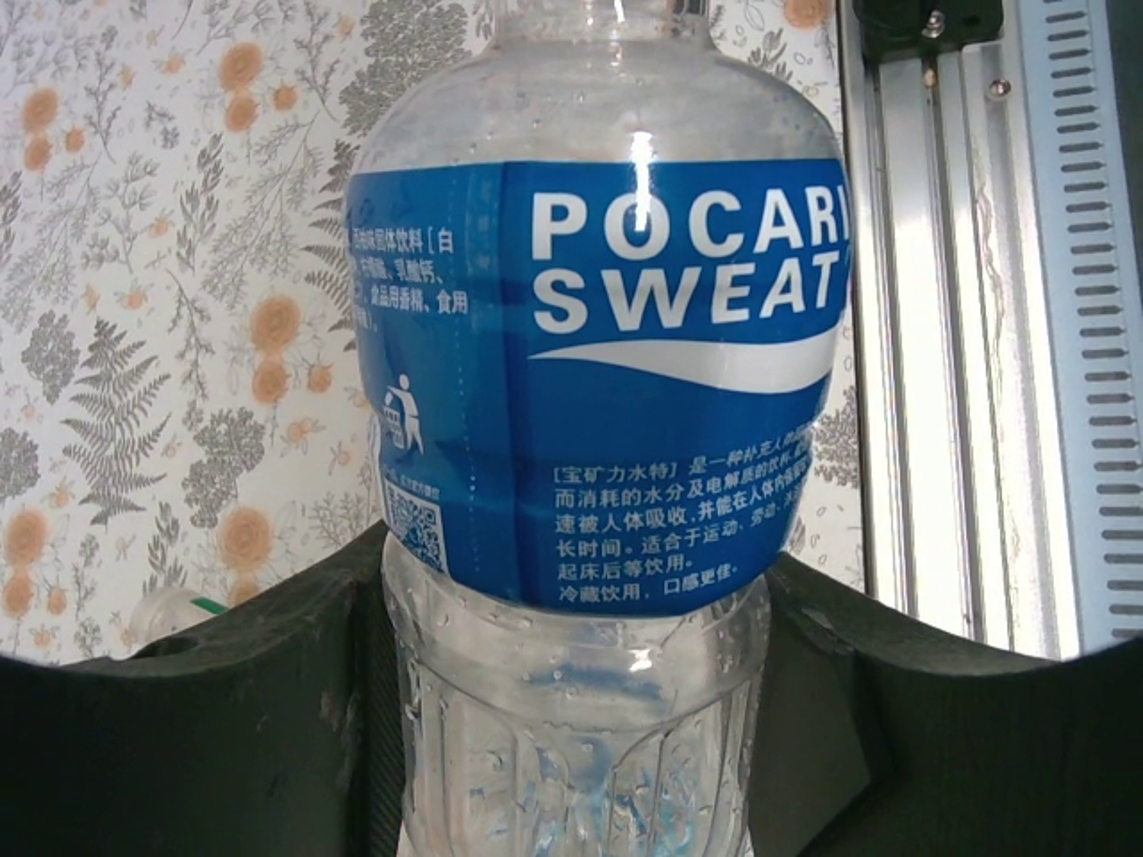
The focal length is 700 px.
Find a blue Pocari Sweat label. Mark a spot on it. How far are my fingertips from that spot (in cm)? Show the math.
Where the fingertips would meet: at (570, 518), depth ≈ 14.9 cm
Blue Pocari Sweat label: at (599, 375), depth ≈ 6.6 cm
Ahead = object depth - fingertip depth = 6.6 - 14.9 = -8.3 cm
Right of the fingertips ≈ 0.2 cm
Down from the fingertips ≈ -2.4 cm
Distance = √(ahead² + right² + down²) = √((-8.3)² + 0.2² + (-2.4)²) = 8.6 cm
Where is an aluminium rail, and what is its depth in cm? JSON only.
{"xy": [974, 322], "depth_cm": 36.1}
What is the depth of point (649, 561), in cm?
7.3
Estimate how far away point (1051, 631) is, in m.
0.330
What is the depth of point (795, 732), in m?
0.093
